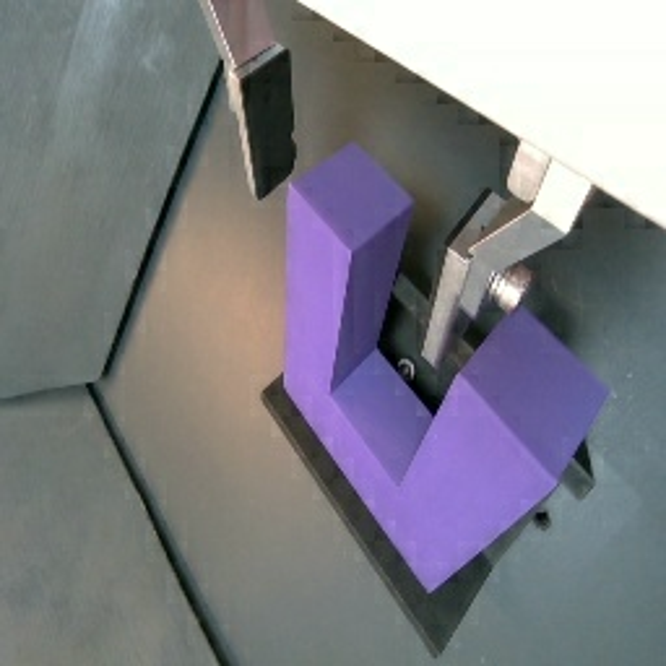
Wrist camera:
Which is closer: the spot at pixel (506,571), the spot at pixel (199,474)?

Going with the spot at pixel (506,571).

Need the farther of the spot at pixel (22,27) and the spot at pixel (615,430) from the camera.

That would be the spot at pixel (22,27).

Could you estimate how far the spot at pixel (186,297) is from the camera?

It's roughly 29.3 cm from the lens.

